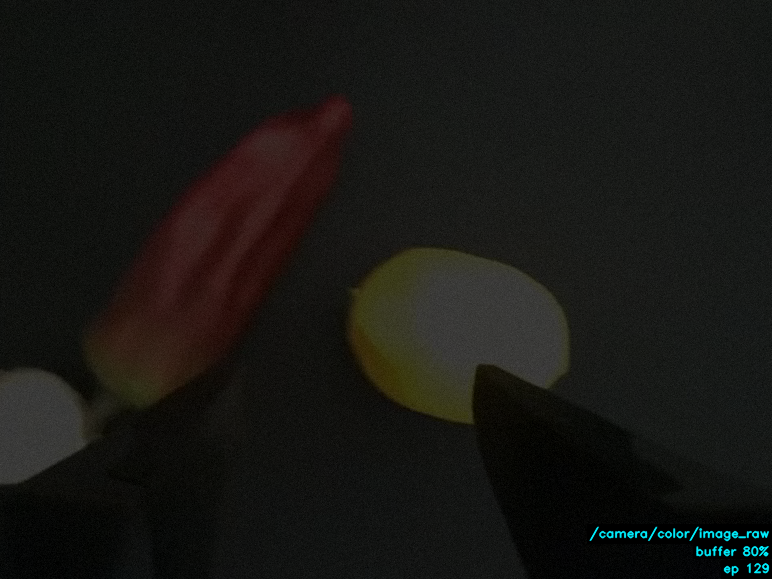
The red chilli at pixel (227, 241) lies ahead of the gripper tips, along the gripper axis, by 0.072 m.
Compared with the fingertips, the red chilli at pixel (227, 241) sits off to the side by 0.040 m to the left.
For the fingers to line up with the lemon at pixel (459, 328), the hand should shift 0.030 m to the right.
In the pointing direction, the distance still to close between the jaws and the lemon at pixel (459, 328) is 0.043 m.
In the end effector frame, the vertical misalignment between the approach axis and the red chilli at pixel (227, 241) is 0.010 m up.
